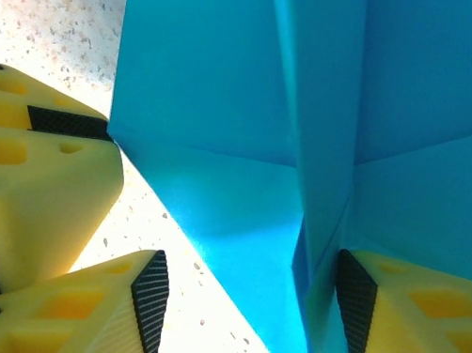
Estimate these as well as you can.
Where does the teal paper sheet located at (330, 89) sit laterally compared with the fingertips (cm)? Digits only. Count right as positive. 1.7
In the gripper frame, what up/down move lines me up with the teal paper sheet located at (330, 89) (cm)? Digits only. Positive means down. -4.4
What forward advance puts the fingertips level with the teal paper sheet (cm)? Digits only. 1.0
